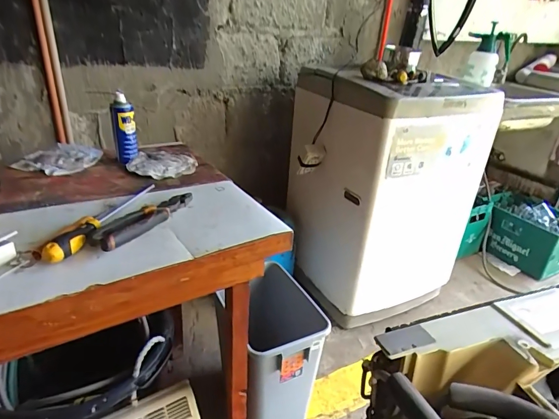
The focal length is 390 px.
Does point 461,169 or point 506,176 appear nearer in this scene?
point 461,169

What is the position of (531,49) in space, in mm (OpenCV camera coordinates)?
(1346, -859, 2071)

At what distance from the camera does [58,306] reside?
0.515 metres

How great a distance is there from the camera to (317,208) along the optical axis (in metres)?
1.449

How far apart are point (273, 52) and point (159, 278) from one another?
1.238 meters

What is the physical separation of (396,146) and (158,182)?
68.7cm

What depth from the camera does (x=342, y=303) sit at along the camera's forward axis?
1.446m

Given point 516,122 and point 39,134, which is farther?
point 516,122

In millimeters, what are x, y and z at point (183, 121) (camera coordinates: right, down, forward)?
(-375, -346, 1516)

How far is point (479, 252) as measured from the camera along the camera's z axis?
2.035m

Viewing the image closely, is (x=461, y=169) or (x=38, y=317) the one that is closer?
(x=38, y=317)

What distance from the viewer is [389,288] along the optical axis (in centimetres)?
152.9

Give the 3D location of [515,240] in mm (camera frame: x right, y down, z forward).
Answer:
(1197, 157, 1960)

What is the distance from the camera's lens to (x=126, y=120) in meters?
0.877

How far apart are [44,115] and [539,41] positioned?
7.667 feet

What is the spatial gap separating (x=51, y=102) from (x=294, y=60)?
0.894 meters

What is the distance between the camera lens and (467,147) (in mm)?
1301

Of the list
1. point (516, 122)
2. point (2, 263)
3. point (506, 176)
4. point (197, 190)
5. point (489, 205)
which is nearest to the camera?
point (2, 263)

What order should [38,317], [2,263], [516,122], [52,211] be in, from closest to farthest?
1. [38,317]
2. [2,263]
3. [52,211]
4. [516,122]

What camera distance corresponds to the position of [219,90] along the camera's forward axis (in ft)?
4.909

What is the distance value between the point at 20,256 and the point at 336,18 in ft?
4.792

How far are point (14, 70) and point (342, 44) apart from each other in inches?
47.48

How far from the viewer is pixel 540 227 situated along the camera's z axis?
1.892 meters
